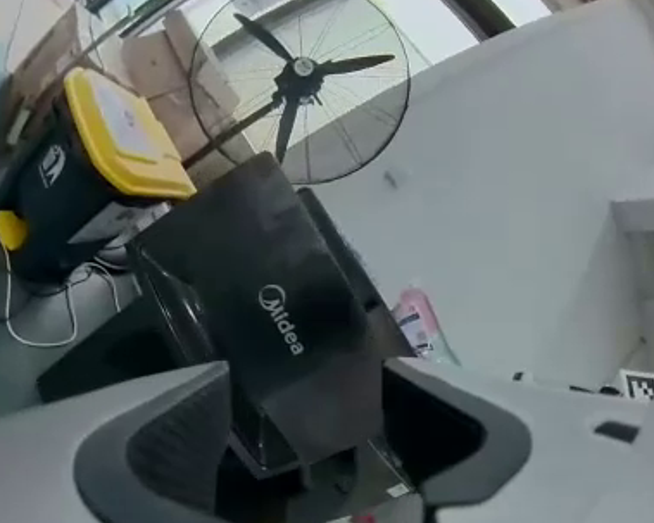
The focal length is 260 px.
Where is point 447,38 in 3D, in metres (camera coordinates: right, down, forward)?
(0.873, -1.527, 1.375)

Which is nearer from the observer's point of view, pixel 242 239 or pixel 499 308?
pixel 242 239

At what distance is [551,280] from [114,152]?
1814 millimetres

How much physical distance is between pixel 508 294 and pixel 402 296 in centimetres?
84.9

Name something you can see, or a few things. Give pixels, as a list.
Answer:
- white logo (282, 316)

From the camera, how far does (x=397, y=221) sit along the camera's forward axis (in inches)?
45.07

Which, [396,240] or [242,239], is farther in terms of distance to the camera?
[396,240]

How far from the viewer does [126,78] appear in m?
0.779

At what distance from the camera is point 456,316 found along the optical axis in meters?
1.172

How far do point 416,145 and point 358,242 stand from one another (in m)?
0.533

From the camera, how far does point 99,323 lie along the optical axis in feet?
2.460

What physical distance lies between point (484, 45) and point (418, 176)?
3.038ft

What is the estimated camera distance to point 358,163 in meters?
0.896

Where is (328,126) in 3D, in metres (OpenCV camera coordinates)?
(0.011, -0.505, 0.904)

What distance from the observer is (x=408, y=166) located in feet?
3.694

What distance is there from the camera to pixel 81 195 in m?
0.436

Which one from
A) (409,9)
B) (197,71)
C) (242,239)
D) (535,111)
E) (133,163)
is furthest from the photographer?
(409,9)

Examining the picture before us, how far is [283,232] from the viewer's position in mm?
155
